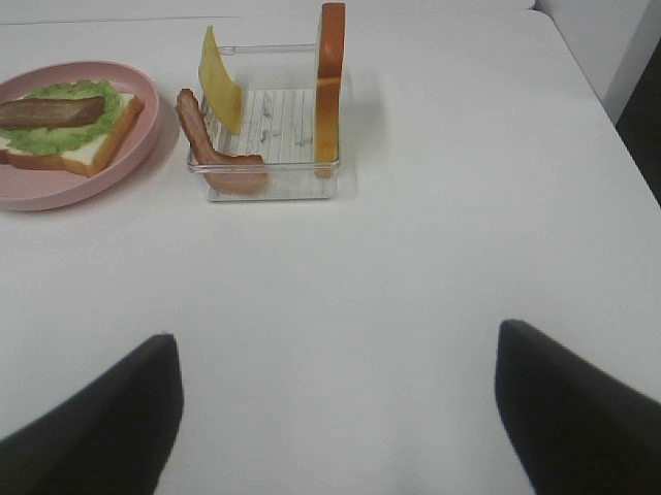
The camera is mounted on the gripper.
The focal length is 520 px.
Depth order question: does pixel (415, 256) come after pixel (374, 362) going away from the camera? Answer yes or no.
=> Yes
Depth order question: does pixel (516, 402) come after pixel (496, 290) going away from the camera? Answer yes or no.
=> No
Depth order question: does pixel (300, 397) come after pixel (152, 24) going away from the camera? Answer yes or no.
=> No
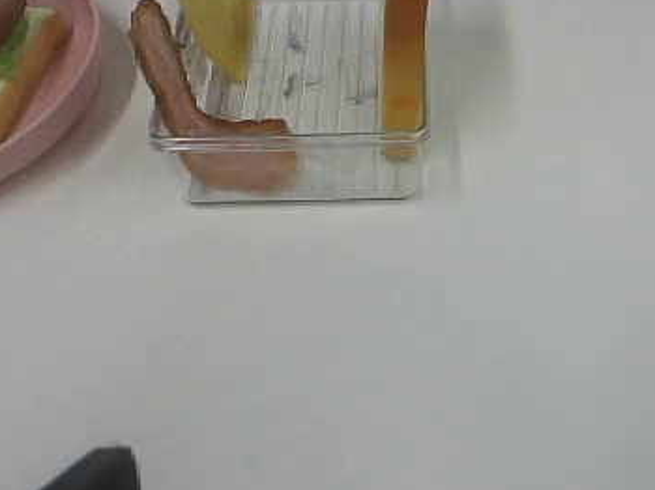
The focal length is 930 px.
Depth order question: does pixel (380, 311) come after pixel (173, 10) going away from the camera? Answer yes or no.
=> No
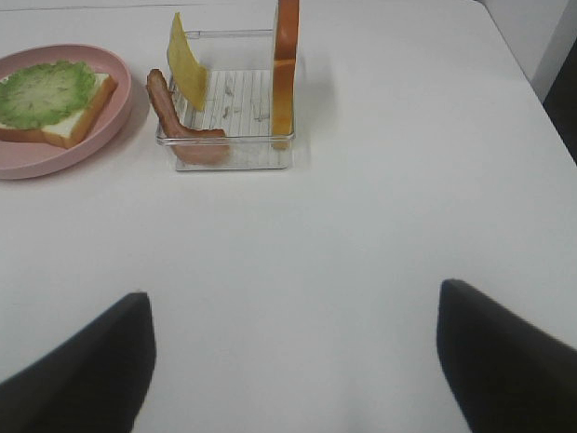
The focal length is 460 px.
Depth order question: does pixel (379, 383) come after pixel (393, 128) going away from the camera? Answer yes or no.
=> No
